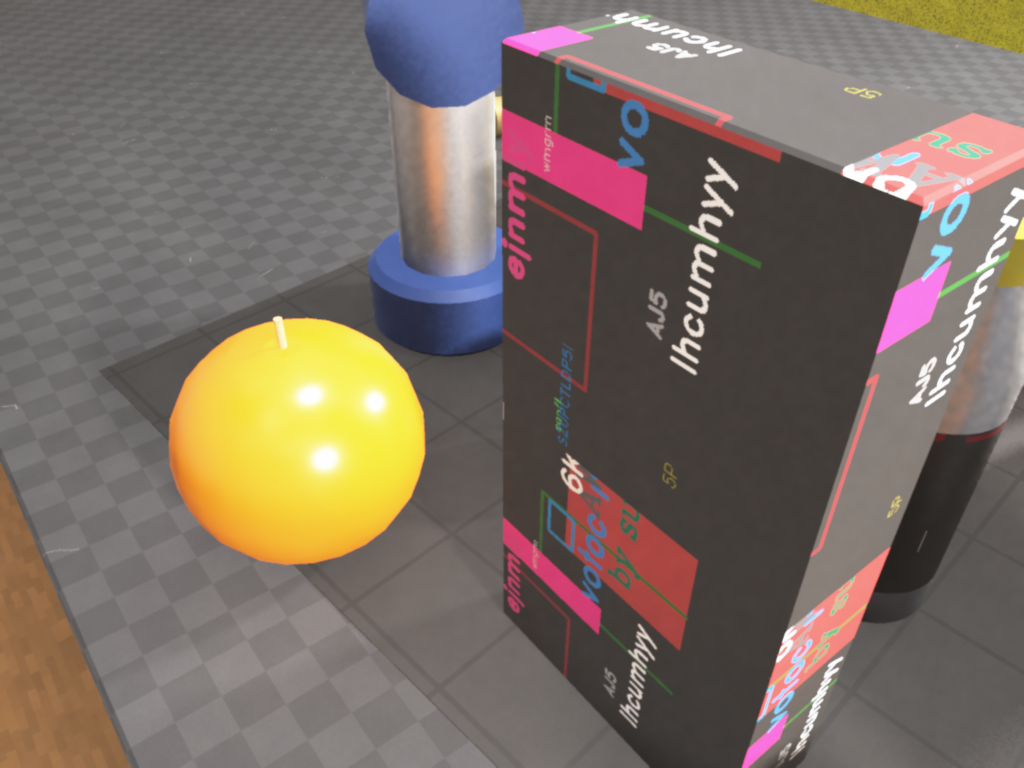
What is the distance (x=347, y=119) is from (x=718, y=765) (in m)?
0.531

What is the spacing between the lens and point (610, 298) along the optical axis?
173 mm

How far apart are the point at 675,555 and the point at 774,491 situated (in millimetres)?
39

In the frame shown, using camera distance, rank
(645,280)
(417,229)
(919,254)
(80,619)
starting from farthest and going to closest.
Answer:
(417,229)
(80,619)
(645,280)
(919,254)

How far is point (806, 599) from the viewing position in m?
0.167

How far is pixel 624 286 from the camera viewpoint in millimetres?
168

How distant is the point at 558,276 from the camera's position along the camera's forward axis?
184 mm

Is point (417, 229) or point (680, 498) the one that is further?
point (417, 229)

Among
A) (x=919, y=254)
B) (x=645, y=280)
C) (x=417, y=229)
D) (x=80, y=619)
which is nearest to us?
(x=919, y=254)

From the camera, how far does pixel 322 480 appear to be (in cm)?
25.2

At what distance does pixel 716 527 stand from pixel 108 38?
2.641 ft

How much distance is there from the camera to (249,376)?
0.257m

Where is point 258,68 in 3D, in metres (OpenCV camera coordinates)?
(-0.210, -0.262, 0.714)

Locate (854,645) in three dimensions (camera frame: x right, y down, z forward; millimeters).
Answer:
(108, 82, 271)

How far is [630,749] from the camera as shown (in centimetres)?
24.3

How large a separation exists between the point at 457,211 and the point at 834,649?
0.232m

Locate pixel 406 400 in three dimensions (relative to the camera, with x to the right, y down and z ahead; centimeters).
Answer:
(-3.4, 0.5, 27.7)

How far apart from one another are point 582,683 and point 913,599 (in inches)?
4.34

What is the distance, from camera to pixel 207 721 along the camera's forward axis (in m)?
0.250

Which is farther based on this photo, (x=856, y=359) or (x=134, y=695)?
(x=134, y=695)

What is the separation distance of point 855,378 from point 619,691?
13.5cm

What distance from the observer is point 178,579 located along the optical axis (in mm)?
291
